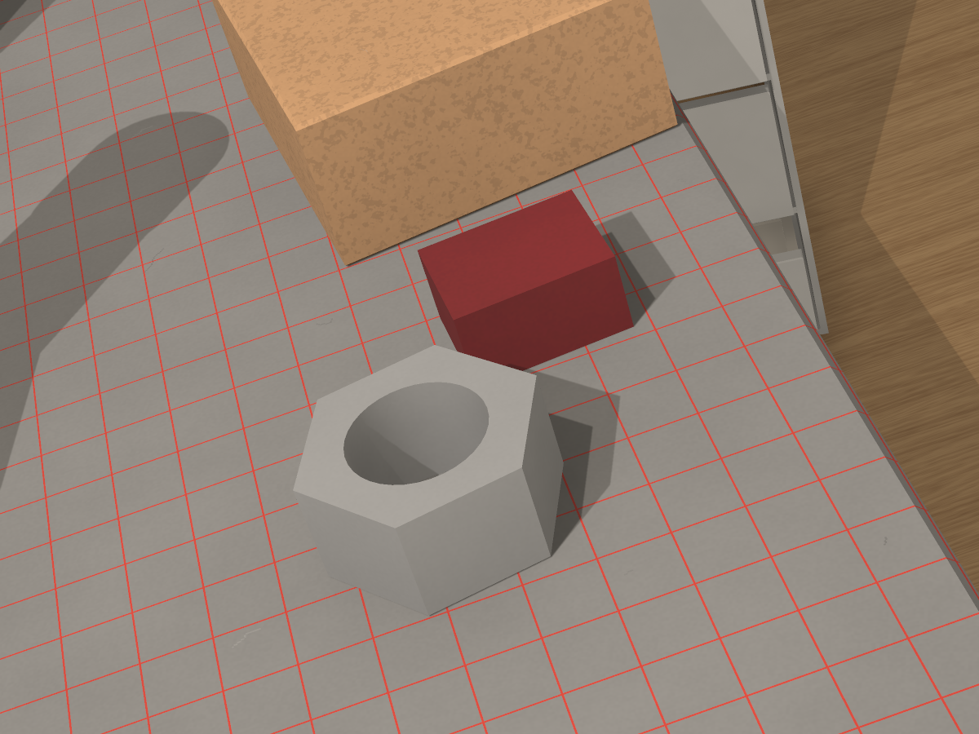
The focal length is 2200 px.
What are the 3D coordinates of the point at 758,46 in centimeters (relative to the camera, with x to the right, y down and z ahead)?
(18.7, -22.3, 153.4)

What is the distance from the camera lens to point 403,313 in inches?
16.57

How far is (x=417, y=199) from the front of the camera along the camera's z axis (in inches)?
17.08

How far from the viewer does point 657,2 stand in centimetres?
151.1

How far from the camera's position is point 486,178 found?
43.7cm

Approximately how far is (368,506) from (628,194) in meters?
0.111

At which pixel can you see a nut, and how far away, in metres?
[446, 513], 0.346 metres

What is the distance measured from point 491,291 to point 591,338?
0.070 feet

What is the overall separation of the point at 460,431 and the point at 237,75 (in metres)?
0.162

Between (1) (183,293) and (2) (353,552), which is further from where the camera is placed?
(1) (183,293)

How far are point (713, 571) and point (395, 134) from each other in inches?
4.75

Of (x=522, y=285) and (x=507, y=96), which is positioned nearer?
(x=522, y=285)

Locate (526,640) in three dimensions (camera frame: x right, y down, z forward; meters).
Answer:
(0.006, 0.043, 0.347)

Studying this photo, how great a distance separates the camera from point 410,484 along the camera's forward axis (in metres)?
0.351

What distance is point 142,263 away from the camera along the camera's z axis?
457 mm

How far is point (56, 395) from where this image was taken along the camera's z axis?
0.429m

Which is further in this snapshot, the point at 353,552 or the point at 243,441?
the point at 243,441

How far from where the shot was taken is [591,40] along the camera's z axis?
42.8 centimetres
